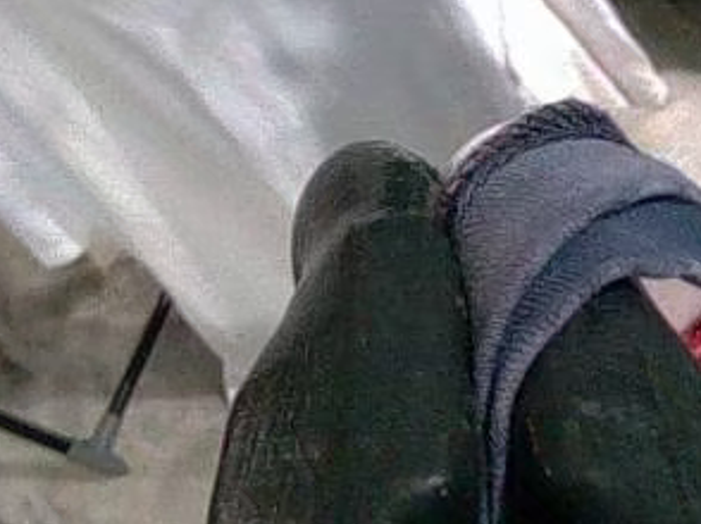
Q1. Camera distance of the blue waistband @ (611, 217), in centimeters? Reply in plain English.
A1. I'd say 7 cm.

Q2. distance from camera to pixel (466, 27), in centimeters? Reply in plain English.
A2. I'd say 50 cm.

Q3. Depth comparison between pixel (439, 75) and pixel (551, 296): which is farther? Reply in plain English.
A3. Pixel (439, 75), it's more distant.

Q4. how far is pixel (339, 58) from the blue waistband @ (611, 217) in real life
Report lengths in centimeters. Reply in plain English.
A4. Approximately 50 cm.

